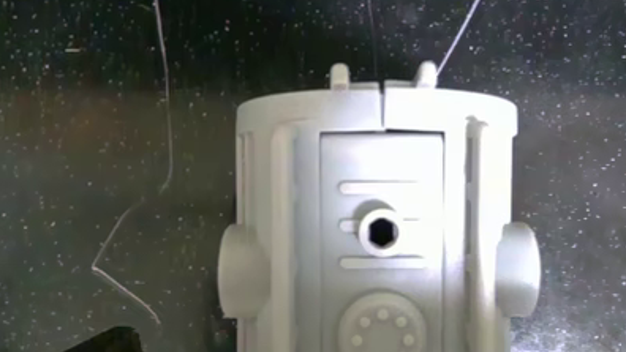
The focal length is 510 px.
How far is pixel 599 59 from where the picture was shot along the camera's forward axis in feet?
0.451

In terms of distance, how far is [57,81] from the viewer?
0.474 feet

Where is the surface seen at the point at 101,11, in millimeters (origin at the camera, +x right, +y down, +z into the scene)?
(-56, -44, 145)

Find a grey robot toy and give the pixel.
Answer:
(377,256)

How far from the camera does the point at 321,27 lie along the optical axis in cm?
14.2

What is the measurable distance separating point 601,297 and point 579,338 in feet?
0.042

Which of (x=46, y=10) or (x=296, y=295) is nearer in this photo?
(x=296, y=295)

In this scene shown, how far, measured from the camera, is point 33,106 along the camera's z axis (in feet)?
0.474

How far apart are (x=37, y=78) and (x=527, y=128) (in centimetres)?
13.3

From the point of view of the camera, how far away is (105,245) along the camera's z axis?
140 mm

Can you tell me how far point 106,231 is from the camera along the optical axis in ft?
0.462

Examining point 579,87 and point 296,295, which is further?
point 579,87

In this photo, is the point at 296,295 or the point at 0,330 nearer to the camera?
the point at 296,295

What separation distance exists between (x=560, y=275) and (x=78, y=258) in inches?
5.13

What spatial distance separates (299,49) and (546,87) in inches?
2.69

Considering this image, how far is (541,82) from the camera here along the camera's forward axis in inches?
5.43

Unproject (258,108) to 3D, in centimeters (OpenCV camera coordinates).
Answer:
(-0.8, -1.0, 8.2)

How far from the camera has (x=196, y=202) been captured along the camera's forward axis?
0.140 m
